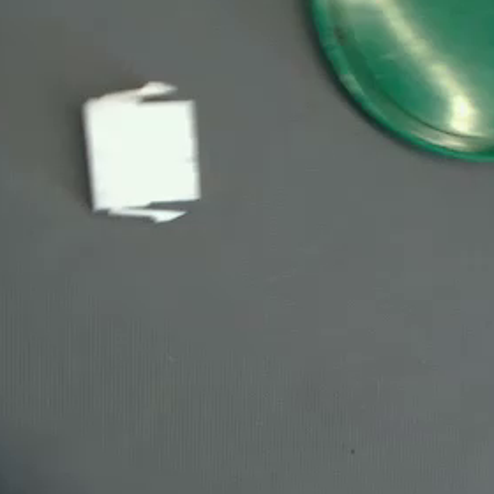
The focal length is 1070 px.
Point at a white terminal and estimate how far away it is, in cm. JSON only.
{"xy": [140, 157], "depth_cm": 24.4}
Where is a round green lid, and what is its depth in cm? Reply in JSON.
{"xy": [480, 32], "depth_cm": 26.7}
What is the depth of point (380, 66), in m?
0.262
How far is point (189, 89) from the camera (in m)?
0.256
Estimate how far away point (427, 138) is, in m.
0.266
